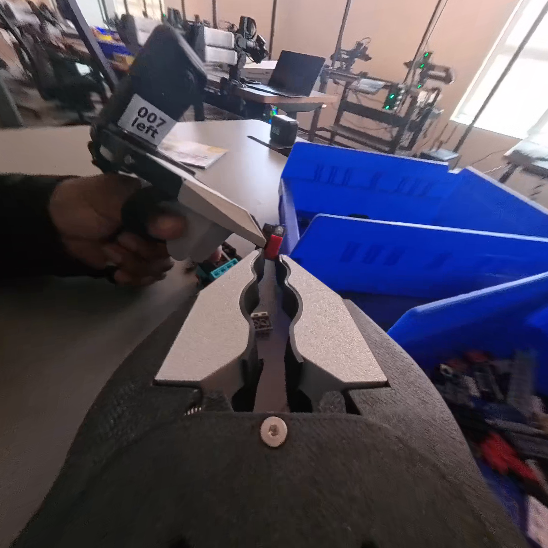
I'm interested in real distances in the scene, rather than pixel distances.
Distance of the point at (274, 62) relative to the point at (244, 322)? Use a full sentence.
From the point at (244, 322) to the point at (274, 62) it is 2116 mm.
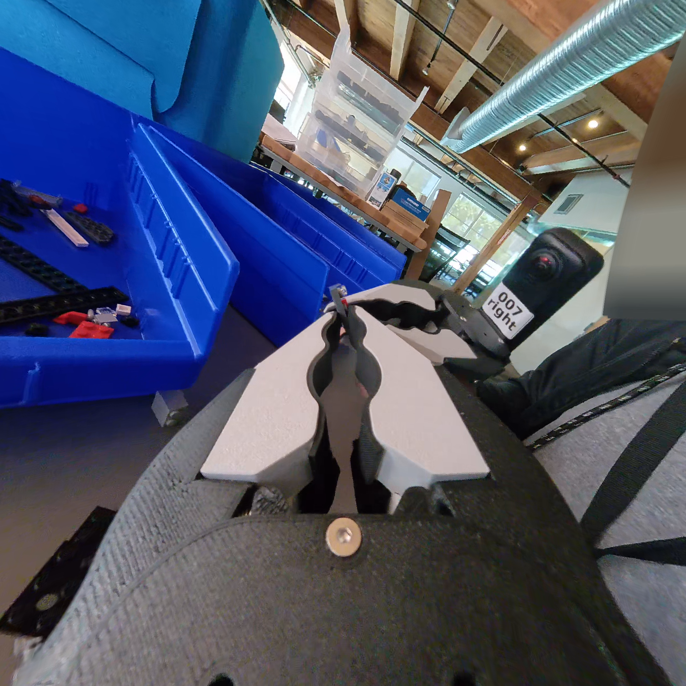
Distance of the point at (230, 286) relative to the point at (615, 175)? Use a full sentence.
From the point at (615, 175) to the point at (230, 286) it is 5482 mm.
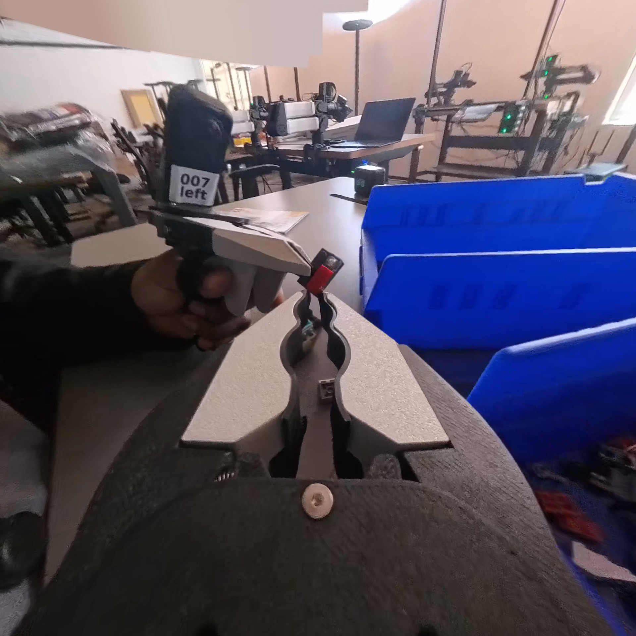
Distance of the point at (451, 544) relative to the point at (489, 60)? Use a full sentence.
From the point at (489, 60) to the point at (451, 544) it is 4244 mm.
